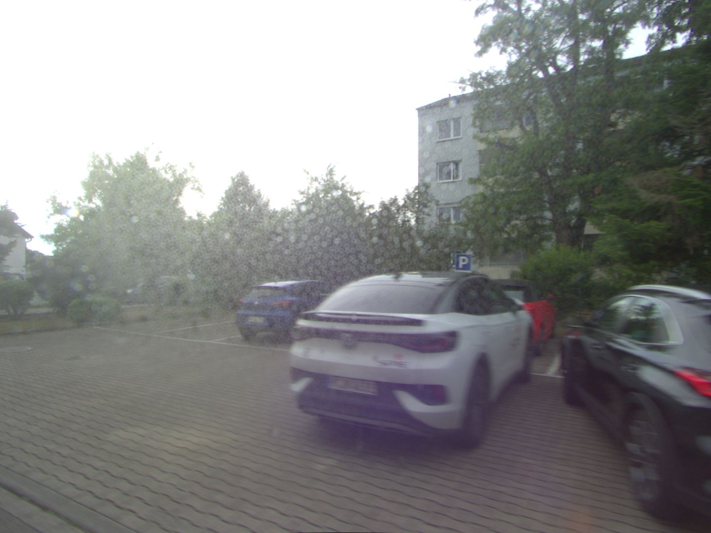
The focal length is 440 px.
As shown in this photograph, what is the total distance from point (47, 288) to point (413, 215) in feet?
43.4

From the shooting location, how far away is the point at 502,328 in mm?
4979

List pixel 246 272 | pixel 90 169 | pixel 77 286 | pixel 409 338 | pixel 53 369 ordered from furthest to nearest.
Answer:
pixel 246 272 > pixel 77 286 > pixel 90 169 > pixel 53 369 > pixel 409 338

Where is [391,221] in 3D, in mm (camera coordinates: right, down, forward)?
(1169, -1419, 14346)

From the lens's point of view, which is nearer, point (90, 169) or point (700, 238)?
point (700, 238)

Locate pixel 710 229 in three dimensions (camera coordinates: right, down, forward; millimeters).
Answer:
(7980, -804, 10159)

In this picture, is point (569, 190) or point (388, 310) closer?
point (388, 310)

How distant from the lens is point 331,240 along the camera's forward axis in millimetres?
23972

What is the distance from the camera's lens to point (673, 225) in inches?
419

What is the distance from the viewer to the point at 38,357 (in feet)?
28.1

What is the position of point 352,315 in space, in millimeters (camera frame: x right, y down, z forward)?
(-27, 411, 3822)

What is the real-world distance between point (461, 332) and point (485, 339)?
1.64ft

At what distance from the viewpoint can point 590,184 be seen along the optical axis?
1557cm

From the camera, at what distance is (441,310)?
3.87m

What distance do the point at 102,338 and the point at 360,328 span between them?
32.0ft

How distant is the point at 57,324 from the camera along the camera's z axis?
41.0ft

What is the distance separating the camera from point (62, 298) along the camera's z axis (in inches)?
608

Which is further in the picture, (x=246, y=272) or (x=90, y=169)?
(x=246, y=272)

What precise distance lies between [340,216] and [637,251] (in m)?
15.2

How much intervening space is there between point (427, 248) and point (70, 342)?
10.4 meters

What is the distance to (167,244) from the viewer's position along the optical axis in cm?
1597

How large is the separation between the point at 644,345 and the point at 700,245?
8432 millimetres

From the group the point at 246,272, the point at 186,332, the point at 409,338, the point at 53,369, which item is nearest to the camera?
the point at 409,338
